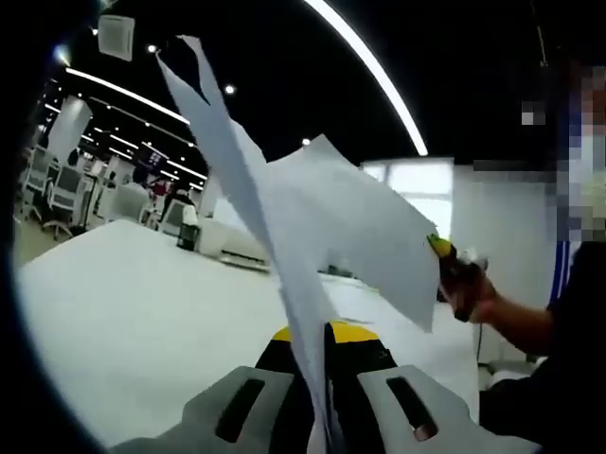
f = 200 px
[request] I'd like to know the distance between point 414,97 and point 174,286. (in cm) Leave out the unit.
[reply] 284.2
[request] Of point 466,220 and point 240,234, which one is farther from the camera?
[reply] point 466,220
[request] So how far is point 370,69 from point 466,220? (in cm) Leave out the unit.
[reply] 208.8
[request] how much farther is point 370,69 compared to point 174,286
(in cm) Leave out the unit.
[reply] 106.7
[request] How much distance separates the camera from point 246,325? (in cm) Leave out the unit.
[reply] 26.4
